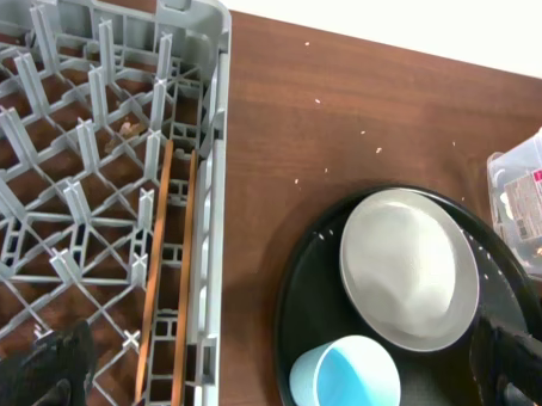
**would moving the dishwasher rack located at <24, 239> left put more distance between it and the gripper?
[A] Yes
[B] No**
[A] Yes

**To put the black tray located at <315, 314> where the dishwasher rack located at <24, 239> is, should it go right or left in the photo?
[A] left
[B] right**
[A] left

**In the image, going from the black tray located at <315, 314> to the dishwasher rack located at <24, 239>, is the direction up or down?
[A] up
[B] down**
[A] up

